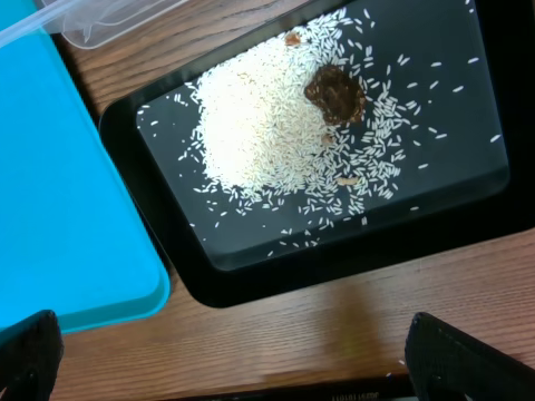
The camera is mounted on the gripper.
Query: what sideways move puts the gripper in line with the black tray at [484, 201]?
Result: right 18.8 cm
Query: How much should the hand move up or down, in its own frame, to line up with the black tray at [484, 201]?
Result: down 4.2 cm
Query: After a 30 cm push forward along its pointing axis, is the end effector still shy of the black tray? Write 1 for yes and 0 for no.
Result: 0
